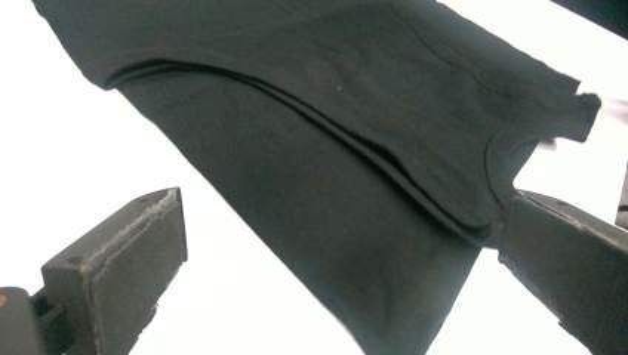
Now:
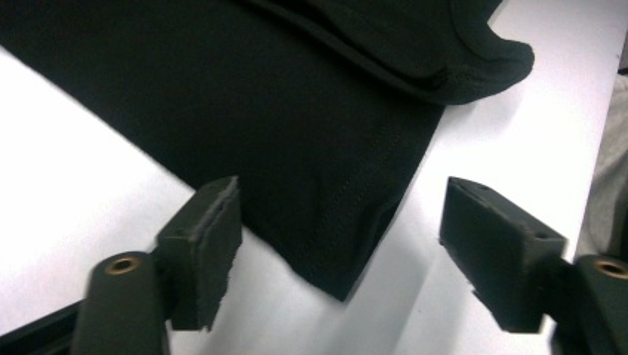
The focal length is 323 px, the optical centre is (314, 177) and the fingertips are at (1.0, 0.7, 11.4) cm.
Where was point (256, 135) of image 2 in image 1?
[344, 244]
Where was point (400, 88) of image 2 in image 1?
[453, 228]
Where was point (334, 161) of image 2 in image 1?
[400, 276]
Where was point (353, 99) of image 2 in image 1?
[414, 228]
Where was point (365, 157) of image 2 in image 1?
[422, 276]
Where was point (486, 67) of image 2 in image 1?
[515, 227]
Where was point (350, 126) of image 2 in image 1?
[412, 249]
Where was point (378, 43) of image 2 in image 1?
[436, 189]
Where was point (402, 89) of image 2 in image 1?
[454, 229]
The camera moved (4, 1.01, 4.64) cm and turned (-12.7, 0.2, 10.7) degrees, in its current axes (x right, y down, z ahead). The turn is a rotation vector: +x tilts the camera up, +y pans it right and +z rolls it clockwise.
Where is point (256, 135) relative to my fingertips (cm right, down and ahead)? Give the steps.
Same point in image 1: (344, 244)
Lens distortion: small
Without the rotation = (344, 244) rotated by (12.7, -0.2, -10.7) degrees = (347, 165)
Parallax in x = 347 − 256 = 91 px
Pixels from centre = 347 − 314 = 33 px
Depth = (focal length × move right − pixels from centre × move ahead) / parallax = (323 × 4 − 33 × 4.64) / 91 = (1292 − 153.12) / 91 = 1138.88 / 91 = 12.5 cm
Right of the camera = (x − centre x) × depth / focal length = (256 − 314) × 12.5 / 323 = -2.2 cm
Down from the camera = (y − centre y) × depth / focal length = (135 − 177) × 12.5 / 323 = -1.6 cm
Offset = (right, down, depth) − fingertips = (-2.2, -1.6, 12.5) − (1.0, 0.7, 11.4) = (-3.2, -2.3, 1.1) cm
Between the fingers? no
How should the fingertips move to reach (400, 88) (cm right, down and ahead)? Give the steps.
Same point in image 1: (453, 228)
Lens distortion: small
Without the rotation = (453, 228) rotated by (12.7, -0.2, -10.7) degrees = (452, 130)
Parallax in x = 452 − 400 = 52 px
Pixels from centre = 452 − 314 = 138 px
Depth = (focal length × move right − pixels from centre × move ahead) / parallax = (323 × 4 − 138 × 4.64) / 52 = (1292 − 640.32) / 52 = 651.68 / 52 = 12.5 cm
Right of the camera = (x − centre x) × depth / focal length = (400 − 314) × 12.5 / 323 = 3.3 cm
Down from the camera = (y − centre y) × depth / focal length = (88 − 177) × 12.5 / 323 = -3.4 cm
Offset = (right, down, depth) − fingertips = (3.3, -3.4, 12.5) − (1.0, 0.7, 11.4) = (2.3, -4.1, 1.1) cm
Between the fingers? no
